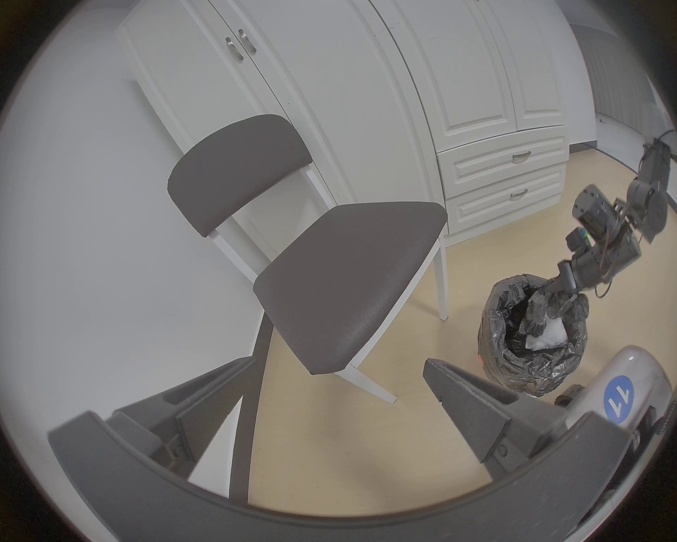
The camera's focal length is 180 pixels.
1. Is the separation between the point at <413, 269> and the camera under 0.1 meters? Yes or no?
no
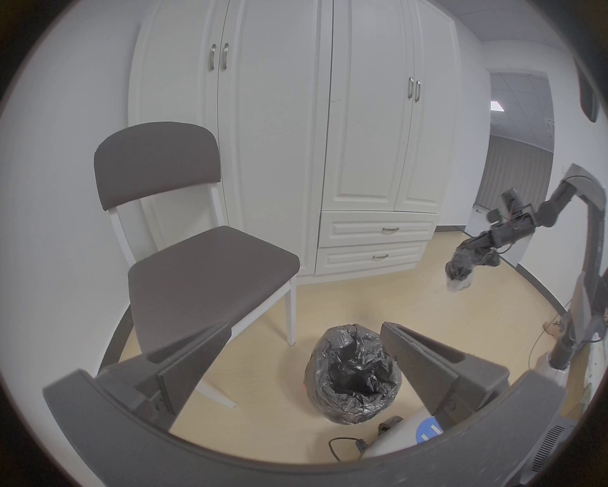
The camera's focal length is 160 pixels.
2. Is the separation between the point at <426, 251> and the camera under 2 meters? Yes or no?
yes
